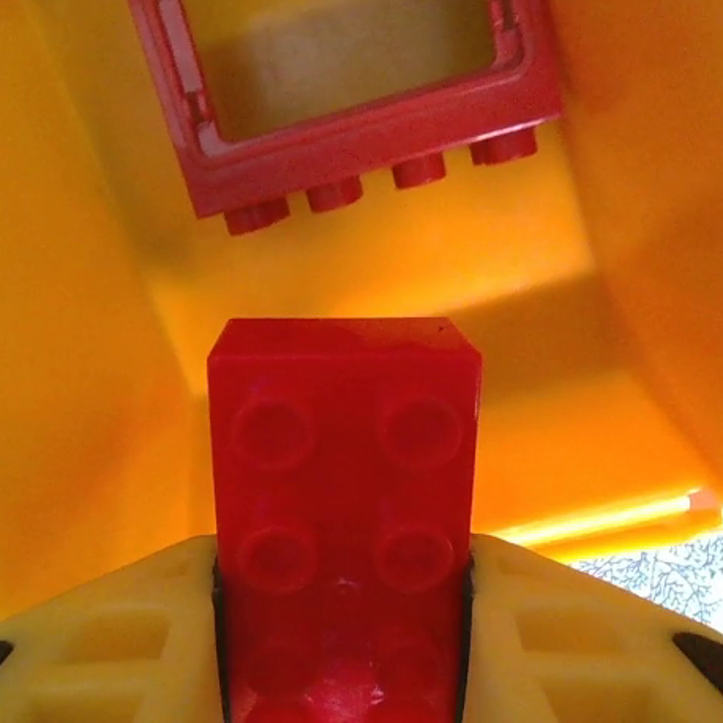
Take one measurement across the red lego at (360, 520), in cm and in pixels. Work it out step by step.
True size ≈ 3.0 cm
Opposite edges: (218, 520), (469, 520)
Size in pixels = 469 - 218 = 251 px
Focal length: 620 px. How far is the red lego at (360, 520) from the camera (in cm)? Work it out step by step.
Distance from the camera = focal length * true size / size in pixels = 620 * 3.0 / 251 = 7.4 cm
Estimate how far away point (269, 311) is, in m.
0.14
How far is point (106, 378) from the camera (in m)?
0.12
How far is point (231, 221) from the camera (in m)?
0.11
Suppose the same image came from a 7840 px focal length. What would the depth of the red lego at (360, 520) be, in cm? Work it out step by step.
Distance from the camera = focal length * true size / size in pixels = 7840 * 3.0 / 251 = 93.7 cm
